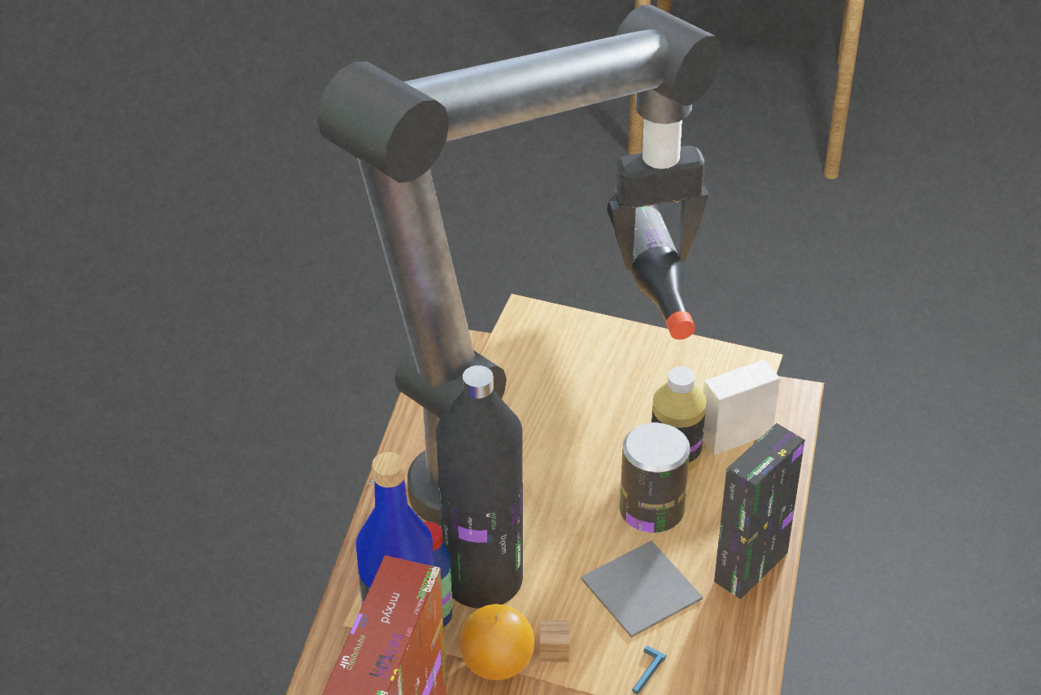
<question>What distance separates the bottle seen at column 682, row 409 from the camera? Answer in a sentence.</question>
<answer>In this image, the depth of the bottle seen at column 682, row 409 is roughly 2.06 m.</answer>
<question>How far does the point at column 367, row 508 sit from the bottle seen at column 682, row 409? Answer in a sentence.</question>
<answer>The distance of the bottle seen at column 682, row 409 from the point at column 367, row 508 is about 0.38 m.</answer>
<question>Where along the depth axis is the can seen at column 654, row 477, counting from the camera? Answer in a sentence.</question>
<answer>By my estimate, the can seen at column 654, row 477 is 1.99 m from the camera.</answer>
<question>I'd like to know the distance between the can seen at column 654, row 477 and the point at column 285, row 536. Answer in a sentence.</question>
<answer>The point at column 285, row 536 lies at a distance from the can seen at column 654, row 477 of about 1.02 m.</answer>
